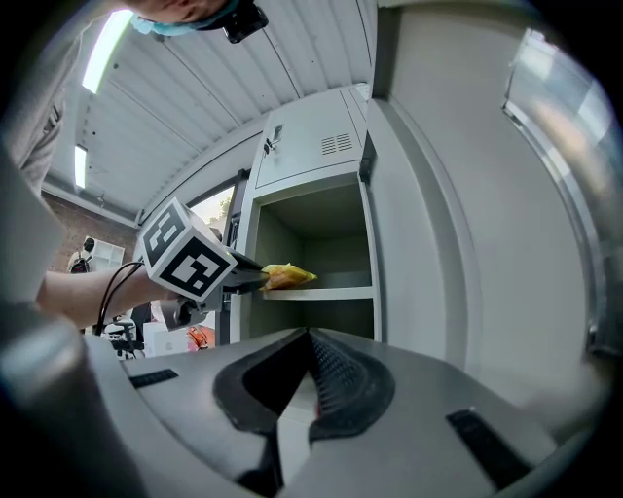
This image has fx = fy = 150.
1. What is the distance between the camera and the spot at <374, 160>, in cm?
19.4 cm
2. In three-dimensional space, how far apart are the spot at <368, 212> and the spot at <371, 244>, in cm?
5.3 cm
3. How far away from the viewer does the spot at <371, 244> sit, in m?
0.207 m
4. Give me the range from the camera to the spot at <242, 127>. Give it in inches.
49.2 in
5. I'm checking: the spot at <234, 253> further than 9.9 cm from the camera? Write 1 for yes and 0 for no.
1
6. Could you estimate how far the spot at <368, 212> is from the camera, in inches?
8.7 in
